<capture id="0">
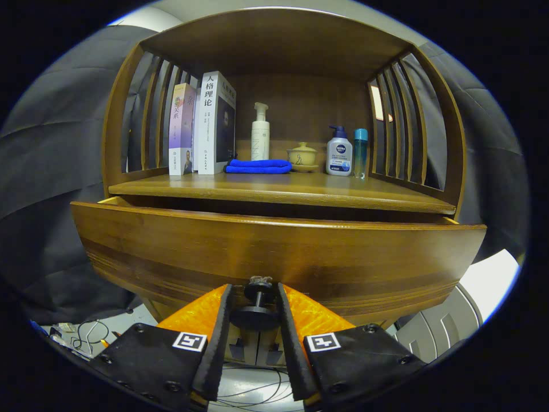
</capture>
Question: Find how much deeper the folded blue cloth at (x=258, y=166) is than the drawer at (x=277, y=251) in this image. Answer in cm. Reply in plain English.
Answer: The camera's distance to the folded blue cloth at (x=258, y=166) is greater than its distance to the drawer at (x=277, y=251) by 25.2 cm.

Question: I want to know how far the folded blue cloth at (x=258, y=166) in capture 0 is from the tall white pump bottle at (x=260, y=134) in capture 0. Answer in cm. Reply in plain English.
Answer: The estimated distance from the tall white pump bottle at (x=260, y=134) in capture 0 to the folded blue cloth at (x=258, y=166) in capture 0 is 10.3 cm.

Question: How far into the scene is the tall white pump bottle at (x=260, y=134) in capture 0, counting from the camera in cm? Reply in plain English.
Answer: The camera depth at the tall white pump bottle at (x=260, y=134) in capture 0 is 40.7 cm.

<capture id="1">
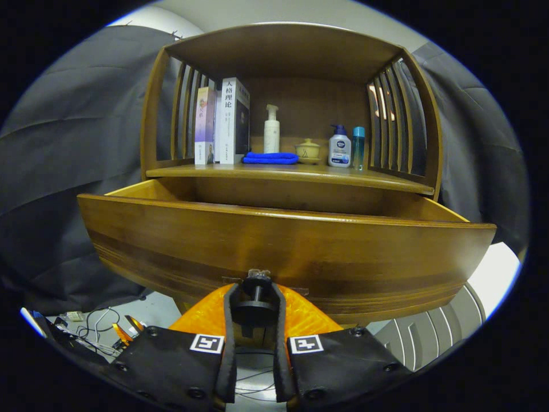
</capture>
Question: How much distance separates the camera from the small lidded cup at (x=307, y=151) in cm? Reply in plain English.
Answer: The range from the camera to the small lidded cup at (x=307, y=151) is 48.6 cm.

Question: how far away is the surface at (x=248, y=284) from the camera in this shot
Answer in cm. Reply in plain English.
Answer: From the lens, the surface at (x=248, y=284) is about 13.0 cm away.

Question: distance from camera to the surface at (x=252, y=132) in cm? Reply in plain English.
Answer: From the lens, the surface at (x=252, y=132) is about 57.8 cm away.

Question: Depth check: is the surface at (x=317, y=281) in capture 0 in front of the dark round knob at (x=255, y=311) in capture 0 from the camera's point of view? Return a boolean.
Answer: false

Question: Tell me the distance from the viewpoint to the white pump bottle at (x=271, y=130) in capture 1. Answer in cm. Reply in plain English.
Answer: Along the camera's viewing axis, the white pump bottle at (x=271, y=130) in capture 1 is 47.8 cm out.

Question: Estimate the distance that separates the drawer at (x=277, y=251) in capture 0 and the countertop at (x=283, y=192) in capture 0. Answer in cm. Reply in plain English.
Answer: As the crow flies, the drawer at (x=277, y=251) in capture 0 to the countertop at (x=283, y=192) in capture 0 is 9.0 cm.

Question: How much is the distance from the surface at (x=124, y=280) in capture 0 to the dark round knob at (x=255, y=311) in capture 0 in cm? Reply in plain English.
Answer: Taking depth into account, the surface at (x=124, y=280) in capture 0 and the dark round knob at (x=255, y=311) in capture 0 are 18.2 cm apart.

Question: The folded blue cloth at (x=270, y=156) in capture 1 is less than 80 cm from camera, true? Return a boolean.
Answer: true

